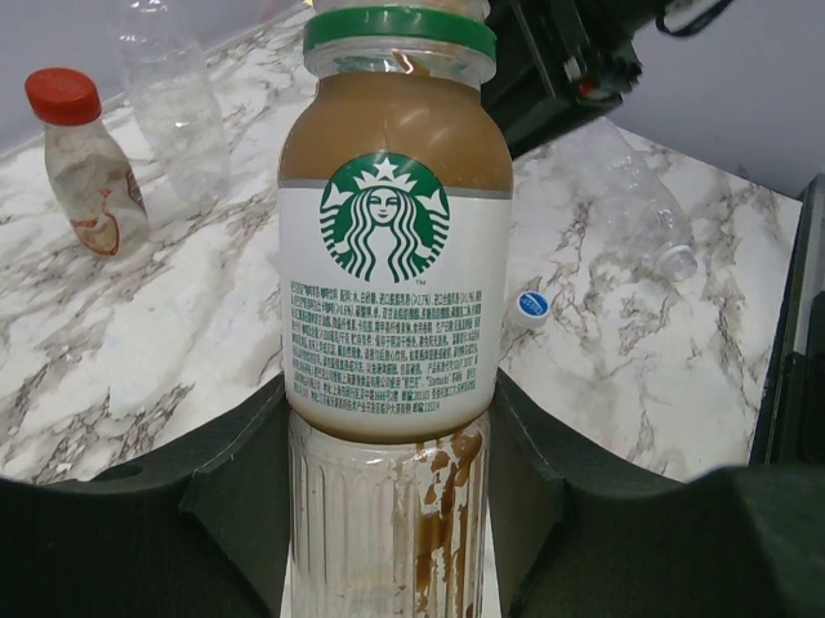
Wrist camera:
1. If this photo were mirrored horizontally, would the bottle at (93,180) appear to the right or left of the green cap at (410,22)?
right
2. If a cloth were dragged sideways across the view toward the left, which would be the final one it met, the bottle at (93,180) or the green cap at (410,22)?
the bottle
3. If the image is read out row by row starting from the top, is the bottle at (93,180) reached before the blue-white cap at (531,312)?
yes
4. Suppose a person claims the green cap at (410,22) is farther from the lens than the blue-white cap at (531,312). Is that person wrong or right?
wrong
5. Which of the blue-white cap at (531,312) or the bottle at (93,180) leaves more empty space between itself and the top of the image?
the blue-white cap
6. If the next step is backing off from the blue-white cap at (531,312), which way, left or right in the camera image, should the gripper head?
left
